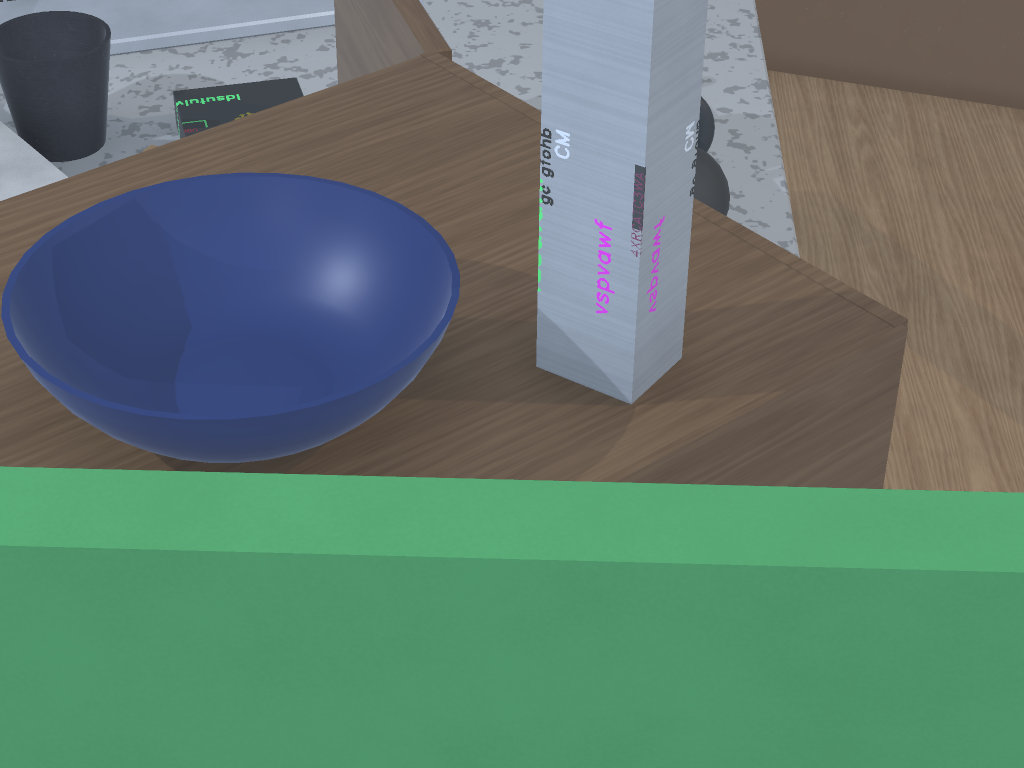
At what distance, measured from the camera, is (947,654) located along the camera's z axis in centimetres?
31.0

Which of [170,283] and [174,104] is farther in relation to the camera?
[174,104]

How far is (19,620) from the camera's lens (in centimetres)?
31.2

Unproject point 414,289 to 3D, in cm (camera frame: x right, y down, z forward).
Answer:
(-3.8, -3.7, 74.0)

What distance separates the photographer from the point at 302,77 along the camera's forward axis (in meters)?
1.348

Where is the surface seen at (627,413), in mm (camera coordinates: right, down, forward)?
(44, 11, 728)

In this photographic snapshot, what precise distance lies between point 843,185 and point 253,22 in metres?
1.836

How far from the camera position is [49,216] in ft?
2.763

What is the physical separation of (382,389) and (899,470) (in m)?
1.900

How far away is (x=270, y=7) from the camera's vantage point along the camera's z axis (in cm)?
141.3

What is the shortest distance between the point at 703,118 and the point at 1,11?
551 millimetres

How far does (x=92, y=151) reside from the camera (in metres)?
1.254

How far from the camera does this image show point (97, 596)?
1.010ft

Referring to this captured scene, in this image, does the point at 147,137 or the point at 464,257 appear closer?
the point at 464,257

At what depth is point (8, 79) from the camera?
1.210 meters

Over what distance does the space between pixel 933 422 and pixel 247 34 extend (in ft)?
4.677

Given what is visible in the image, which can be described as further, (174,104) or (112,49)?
(112,49)
